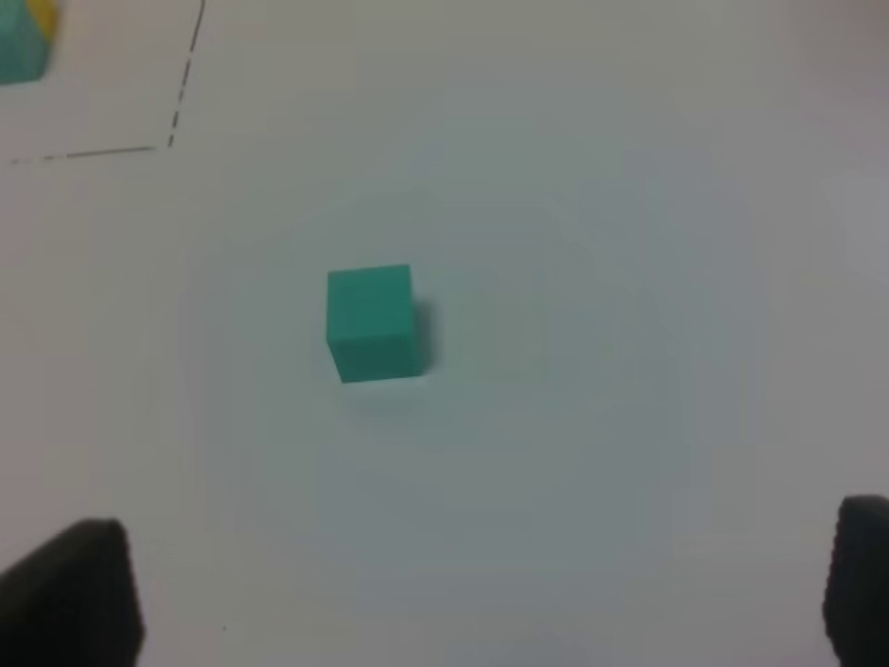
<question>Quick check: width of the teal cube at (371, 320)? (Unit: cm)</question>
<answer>4.2 cm.</answer>
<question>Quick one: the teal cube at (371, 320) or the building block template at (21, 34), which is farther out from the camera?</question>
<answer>The building block template.</answer>
